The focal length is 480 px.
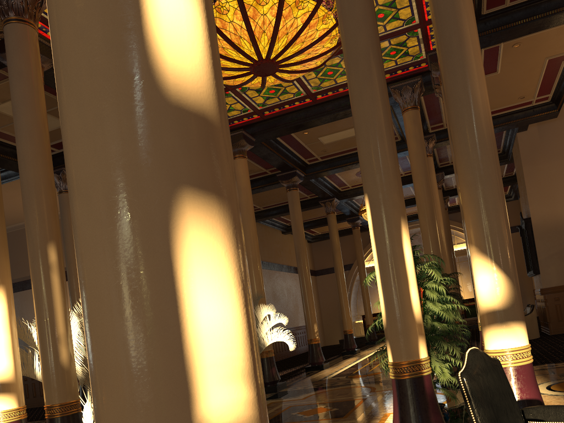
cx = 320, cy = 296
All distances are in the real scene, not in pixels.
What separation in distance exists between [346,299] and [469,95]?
14.0 metres

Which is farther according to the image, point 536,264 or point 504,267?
point 536,264

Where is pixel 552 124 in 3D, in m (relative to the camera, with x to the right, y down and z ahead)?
(6.52, -4.89, 13.58)

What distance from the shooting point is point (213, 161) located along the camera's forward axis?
3.18 feet

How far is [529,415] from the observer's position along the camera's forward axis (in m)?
2.74

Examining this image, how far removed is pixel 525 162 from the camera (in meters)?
13.8

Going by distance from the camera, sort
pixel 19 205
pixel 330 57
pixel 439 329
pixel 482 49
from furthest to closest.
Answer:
pixel 19 205, pixel 482 49, pixel 330 57, pixel 439 329

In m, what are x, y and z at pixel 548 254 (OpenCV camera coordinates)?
(6.47, -1.19, 13.59)

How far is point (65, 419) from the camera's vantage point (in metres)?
5.31

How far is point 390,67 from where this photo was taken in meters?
9.56

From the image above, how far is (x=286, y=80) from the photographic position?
8.57 metres

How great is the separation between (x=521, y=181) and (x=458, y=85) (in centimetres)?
1176

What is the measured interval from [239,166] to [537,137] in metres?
8.66

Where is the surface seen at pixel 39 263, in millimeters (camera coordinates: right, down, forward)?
(-3150, -373, 5371)

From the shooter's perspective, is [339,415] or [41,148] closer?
[41,148]

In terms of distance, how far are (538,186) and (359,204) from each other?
8.64 m

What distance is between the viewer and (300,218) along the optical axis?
1413 cm

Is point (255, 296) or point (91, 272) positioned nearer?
point (91, 272)

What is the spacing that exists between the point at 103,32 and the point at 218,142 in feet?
0.93

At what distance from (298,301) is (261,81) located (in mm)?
16267

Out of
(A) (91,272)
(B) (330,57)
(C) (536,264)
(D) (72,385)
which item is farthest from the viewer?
(C) (536,264)

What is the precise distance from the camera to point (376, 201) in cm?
421

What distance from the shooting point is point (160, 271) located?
0.88 m
